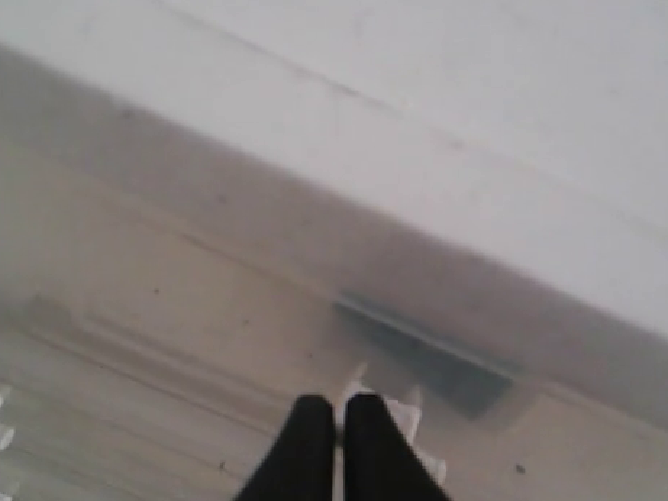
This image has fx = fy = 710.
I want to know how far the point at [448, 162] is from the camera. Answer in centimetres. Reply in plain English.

The point at [448, 162] lies at roughly 9.3 centimetres from the camera.

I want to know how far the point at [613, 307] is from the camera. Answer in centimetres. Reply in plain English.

The point at [613, 307] lies at roughly 8.9 centimetres from the camera.

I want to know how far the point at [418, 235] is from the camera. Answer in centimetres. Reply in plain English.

The point at [418, 235] lies at roughly 8.8 centimetres from the camera.

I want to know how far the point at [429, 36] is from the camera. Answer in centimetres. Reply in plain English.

The point at [429, 36] lies at roughly 12.1 centimetres from the camera.

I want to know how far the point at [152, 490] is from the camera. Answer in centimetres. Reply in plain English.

The point at [152, 490] lies at roughly 19.9 centimetres from the camera.

